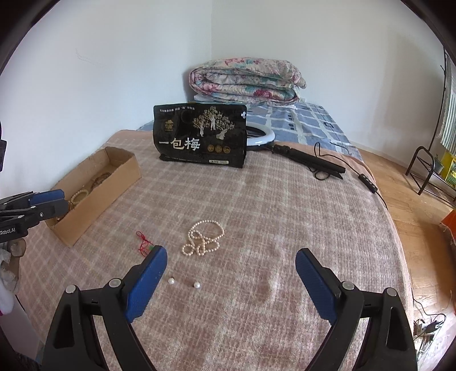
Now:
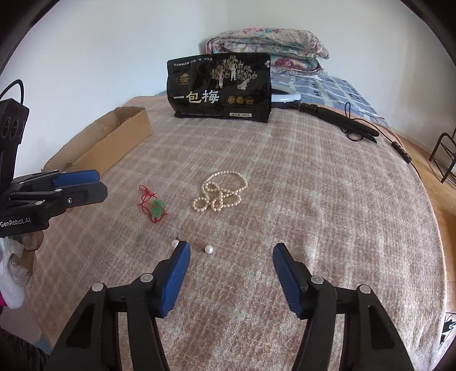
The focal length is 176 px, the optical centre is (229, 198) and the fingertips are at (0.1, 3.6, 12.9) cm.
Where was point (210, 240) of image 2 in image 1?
[197, 277]
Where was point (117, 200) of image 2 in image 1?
[117, 242]
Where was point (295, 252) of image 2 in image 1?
[261, 284]
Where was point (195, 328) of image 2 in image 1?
[191, 341]
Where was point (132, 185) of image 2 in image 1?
[128, 229]
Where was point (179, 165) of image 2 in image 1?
[168, 213]
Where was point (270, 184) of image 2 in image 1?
[242, 231]
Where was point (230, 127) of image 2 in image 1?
[210, 175]
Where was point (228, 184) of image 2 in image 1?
[209, 232]
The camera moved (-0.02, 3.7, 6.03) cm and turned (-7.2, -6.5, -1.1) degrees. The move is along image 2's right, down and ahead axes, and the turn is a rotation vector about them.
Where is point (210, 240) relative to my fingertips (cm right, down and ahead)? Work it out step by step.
Match in image 1: (197, 277)
Lens distortion: too large to triangulate
Estimated depth ≈ 17.8 cm
Right of the camera = (x − centre x) × depth / focal length = (210 − 229) × 17.8 / 176 = -1.9 cm
Down from the camera = (y − centre y) × depth / focal length = (240 − 198) × 17.8 / 176 = 4.2 cm
From the fingertips = (right, down, depth) − fingertips = (-1.9, 4.2, 17.8) − (0.1, 3.6, 12.9) = (-2.0, 0.6, 4.9) cm
Between the fingers? no
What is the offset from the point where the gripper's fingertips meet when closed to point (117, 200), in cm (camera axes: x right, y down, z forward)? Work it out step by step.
Match in image 1: (117, 242)
Lens distortion: too large to triangulate
Estimated depth ≈ 22.3 cm
Right of the camera ≈ -16.8 cm
Down from the camera ≈ 0.3 cm
From the fingertips = (right, down, depth) − fingertips = (-16.8, 0.3, 22.3) − (0.1, 3.6, 12.9) = (-16.9, -3.3, 9.4) cm
Between the fingers? no
